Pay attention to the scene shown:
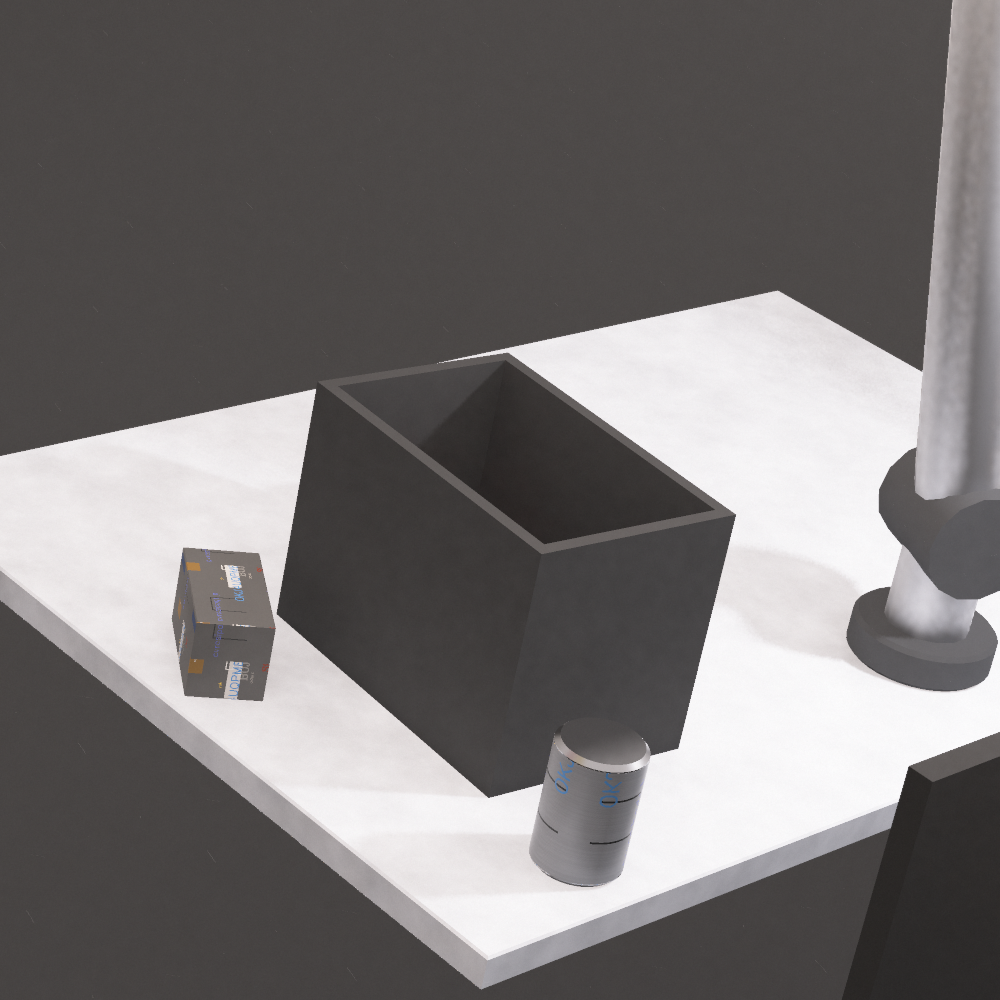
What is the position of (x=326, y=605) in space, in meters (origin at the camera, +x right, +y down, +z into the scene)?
(-0.143, 0.087, 2.647)

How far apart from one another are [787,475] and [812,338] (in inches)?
14.08

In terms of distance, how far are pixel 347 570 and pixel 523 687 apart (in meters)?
0.220

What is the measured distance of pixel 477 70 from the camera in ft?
20.201

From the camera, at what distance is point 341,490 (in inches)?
102.58

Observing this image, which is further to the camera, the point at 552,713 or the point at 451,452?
the point at 451,452

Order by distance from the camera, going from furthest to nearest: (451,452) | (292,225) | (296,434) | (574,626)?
(292,225)
(296,434)
(451,452)
(574,626)

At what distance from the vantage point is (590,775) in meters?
2.375

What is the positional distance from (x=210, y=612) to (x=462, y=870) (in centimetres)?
30.8

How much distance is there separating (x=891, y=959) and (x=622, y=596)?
1.759 ft

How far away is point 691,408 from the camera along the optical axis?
3237 mm

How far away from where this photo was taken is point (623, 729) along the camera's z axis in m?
2.424

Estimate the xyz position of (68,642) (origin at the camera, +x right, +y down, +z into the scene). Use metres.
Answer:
(-0.355, 0.117, 2.636)

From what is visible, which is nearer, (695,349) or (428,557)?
(428,557)

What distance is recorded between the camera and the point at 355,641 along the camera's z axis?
262.2 cm

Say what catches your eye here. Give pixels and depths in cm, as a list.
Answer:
- box [223, 624]: 253.6 cm

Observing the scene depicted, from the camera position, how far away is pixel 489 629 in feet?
8.127

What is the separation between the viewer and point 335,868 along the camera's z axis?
7.972ft
